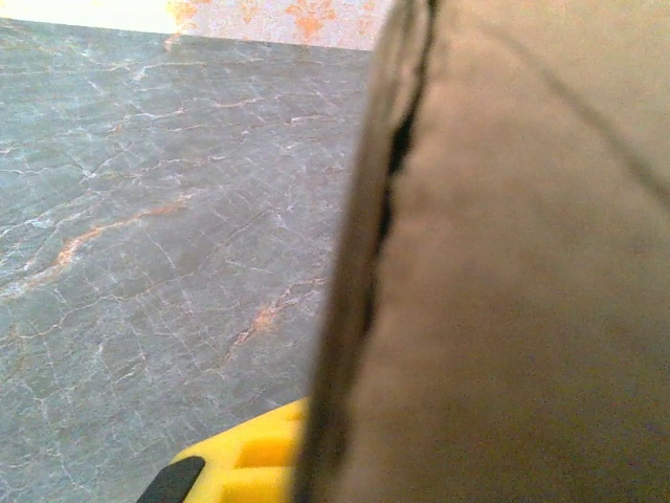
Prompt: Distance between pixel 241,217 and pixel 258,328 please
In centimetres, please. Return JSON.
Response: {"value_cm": 8.4}

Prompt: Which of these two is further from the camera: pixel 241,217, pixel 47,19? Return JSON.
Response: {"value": "pixel 47,19"}

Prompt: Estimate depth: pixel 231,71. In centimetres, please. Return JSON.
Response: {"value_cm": 39.8}

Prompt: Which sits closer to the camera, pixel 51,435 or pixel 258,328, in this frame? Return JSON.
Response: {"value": "pixel 51,435"}

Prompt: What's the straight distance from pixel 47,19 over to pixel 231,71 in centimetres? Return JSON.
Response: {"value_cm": 16.6}

